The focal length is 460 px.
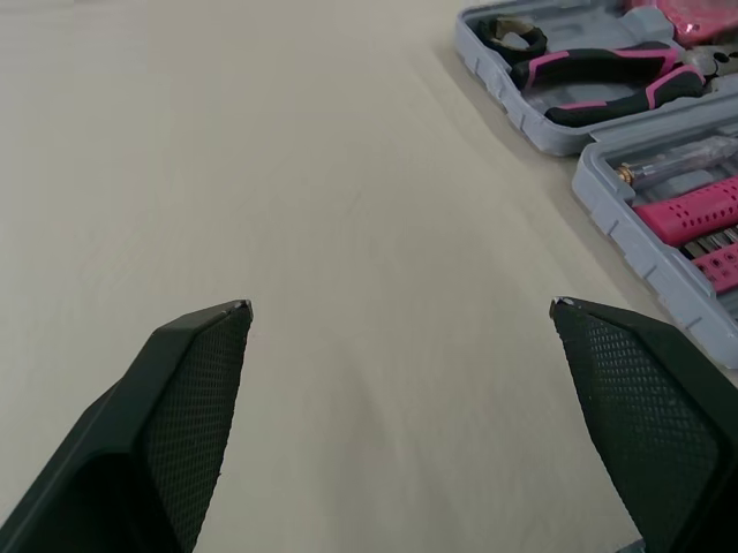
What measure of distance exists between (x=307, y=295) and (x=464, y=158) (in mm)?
112

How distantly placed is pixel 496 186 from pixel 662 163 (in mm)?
82

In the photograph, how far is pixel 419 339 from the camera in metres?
0.179

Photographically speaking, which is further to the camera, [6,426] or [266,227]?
[266,227]

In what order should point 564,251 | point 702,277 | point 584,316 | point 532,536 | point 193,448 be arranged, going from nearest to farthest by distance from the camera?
point 193,448 → point 584,316 → point 532,536 → point 702,277 → point 564,251

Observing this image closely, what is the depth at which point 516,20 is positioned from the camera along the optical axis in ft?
0.913

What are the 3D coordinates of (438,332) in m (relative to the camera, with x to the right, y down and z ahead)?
(0.027, 0.020, 0.181)

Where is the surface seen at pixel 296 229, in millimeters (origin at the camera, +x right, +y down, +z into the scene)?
(-34, -24, 204)

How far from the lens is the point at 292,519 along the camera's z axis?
144mm

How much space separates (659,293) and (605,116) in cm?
10.1

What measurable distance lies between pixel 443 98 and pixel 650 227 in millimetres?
132

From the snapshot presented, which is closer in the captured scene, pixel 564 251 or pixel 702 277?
pixel 702 277

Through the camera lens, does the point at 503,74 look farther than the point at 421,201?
Yes

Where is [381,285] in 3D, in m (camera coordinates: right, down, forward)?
(0.004, 0.001, 0.191)

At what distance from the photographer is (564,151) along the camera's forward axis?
0.750 ft

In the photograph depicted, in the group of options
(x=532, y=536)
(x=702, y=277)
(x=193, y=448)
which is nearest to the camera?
(x=193, y=448)

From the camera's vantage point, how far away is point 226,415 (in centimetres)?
8.8

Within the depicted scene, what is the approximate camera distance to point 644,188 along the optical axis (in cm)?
21.1

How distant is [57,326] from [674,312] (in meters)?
0.247

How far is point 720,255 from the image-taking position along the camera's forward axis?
0.609 feet

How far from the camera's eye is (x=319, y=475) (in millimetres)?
151

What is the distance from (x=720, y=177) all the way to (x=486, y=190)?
0.117 metres

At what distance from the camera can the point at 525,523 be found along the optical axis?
14.6 centimetres
